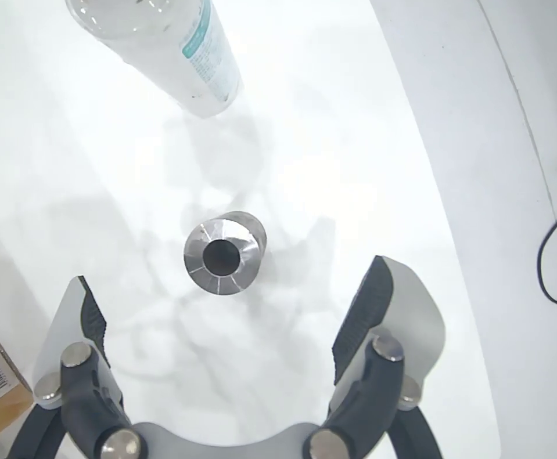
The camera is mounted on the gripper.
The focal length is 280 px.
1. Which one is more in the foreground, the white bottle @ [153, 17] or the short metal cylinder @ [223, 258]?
the white bottle
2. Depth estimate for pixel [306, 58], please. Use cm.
about 15.3cm
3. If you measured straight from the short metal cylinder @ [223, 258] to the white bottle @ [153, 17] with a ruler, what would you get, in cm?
about 9.1cm
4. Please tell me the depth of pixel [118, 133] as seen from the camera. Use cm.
about 16.3cm
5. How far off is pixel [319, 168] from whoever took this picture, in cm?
about 16.4cm
